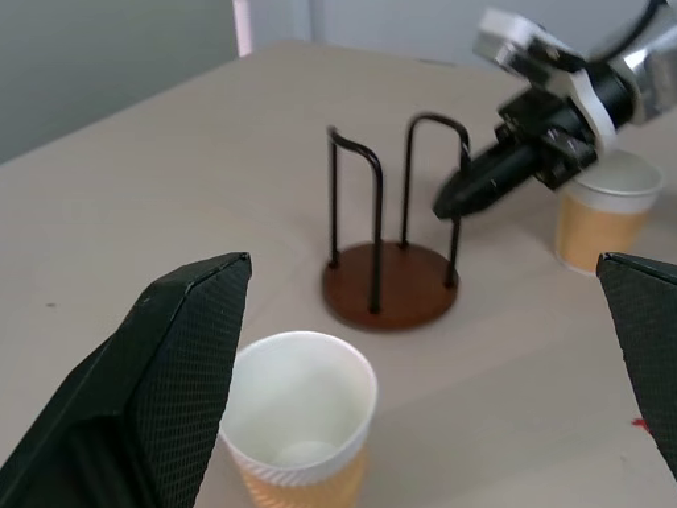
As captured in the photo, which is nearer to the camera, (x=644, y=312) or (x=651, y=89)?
(x=644, y=312)

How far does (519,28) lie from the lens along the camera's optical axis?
0.286m

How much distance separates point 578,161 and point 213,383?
306 mm

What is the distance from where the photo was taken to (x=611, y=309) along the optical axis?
0.314ft

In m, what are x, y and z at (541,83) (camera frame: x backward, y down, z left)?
(-0.319, -0.108, -0.129)

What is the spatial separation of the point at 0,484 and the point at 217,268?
42 mm

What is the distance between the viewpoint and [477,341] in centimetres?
36.0

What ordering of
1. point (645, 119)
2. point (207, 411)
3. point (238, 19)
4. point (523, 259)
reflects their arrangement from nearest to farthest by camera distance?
point (207, 411) → point (645, 119) → point (523, 259) → point (238, 19)

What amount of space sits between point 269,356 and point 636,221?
279 millimetres

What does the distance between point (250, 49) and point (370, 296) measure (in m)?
0.849

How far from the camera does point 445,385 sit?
0.333 metres

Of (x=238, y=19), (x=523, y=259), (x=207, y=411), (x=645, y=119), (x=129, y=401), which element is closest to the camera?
(x=129, y=401)

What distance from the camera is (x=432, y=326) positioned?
37.3 centimetres

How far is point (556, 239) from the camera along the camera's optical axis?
1.373 ft

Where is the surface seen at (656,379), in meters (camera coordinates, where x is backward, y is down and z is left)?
(-0.080, 0.020, -0.051)

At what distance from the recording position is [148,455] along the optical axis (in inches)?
2.56

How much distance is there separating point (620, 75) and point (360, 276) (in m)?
0.230

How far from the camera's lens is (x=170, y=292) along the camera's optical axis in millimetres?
77

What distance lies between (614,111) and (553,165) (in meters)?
0.053

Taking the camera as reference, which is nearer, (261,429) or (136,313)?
(136,313)

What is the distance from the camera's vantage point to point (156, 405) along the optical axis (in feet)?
0.218

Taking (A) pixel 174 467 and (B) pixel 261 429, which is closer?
(A) pixel 174 467

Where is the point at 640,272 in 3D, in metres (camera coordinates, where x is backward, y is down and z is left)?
(-0.086, 0.003, -0.052)
